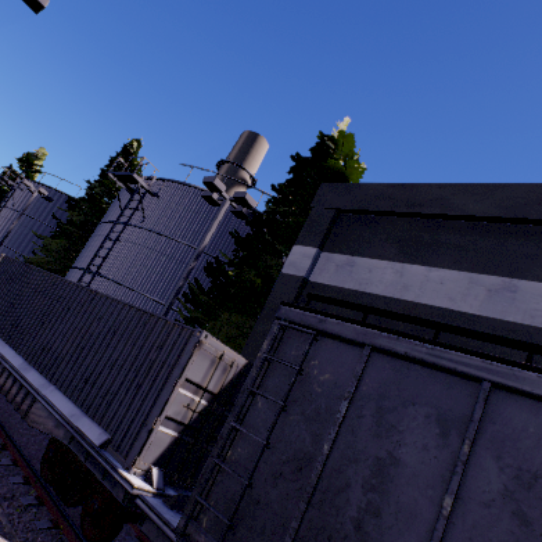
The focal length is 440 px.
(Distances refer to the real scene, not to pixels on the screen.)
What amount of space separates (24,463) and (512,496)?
8997 mm

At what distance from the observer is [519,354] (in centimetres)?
980

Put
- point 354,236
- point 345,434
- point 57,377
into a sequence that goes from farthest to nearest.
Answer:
1. point 354,236
2. point 57,377
3. point 345,434

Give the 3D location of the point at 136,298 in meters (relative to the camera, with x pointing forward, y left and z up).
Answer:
(20.45, 6.47, -1.30)

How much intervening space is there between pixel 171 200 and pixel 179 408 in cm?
1626

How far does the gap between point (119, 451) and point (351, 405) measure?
14.7ft

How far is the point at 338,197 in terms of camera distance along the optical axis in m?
14.4

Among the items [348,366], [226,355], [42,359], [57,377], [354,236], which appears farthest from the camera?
[354,236]

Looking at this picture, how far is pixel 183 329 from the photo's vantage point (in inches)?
329

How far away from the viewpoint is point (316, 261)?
544 inches

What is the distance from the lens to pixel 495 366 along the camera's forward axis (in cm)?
490

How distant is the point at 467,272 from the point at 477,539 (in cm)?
785

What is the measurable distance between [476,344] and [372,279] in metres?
3.10

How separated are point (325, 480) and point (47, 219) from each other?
3585 centimetres

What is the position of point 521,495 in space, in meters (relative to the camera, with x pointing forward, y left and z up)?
(4.32, -2.20, -2.00)

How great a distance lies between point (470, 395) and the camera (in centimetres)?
494

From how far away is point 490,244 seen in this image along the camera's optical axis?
37.2 feet

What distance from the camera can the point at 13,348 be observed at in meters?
11.7

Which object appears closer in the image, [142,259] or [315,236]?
[315,236]

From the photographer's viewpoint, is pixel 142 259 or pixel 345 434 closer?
pixel 345 434

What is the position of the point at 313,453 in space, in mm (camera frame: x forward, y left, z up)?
(5446, -471, -2174)

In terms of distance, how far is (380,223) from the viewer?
525 inches

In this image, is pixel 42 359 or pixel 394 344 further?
pixel 42 359
